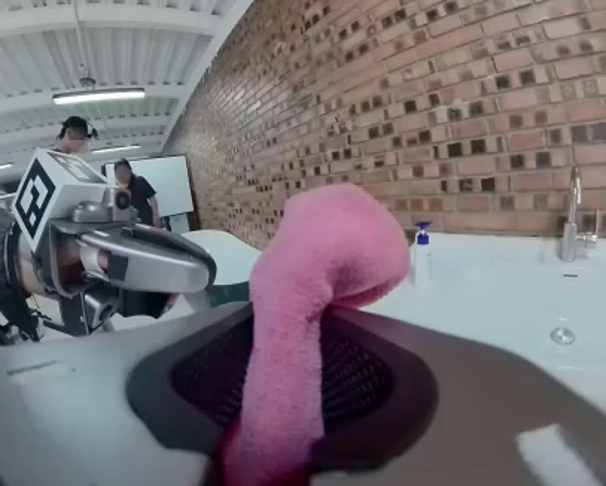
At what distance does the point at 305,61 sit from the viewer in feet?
3.12

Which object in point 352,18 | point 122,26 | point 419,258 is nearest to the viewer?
point 419,258

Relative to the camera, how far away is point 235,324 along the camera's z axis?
91 mm

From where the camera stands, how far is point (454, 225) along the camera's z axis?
28.78 inches

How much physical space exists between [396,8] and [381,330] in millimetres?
1071

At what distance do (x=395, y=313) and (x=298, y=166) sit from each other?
97.5 cm

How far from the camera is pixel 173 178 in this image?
2.98 m

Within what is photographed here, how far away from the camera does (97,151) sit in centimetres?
341.9

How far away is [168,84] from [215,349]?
4257mm

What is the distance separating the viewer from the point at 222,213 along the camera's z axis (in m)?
2.37

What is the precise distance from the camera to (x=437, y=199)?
74.9cm

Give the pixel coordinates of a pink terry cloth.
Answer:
(310, 297)

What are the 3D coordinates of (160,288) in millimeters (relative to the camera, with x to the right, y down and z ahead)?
(-104, 38, 151)

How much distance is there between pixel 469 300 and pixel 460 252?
9.43 inches

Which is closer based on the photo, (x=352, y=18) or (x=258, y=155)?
(x=352, y=18)

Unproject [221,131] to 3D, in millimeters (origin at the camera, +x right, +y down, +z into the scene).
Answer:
(-805, -1070, 1928)

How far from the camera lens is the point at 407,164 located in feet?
2.58

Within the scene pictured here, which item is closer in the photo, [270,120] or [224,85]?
[270,120]
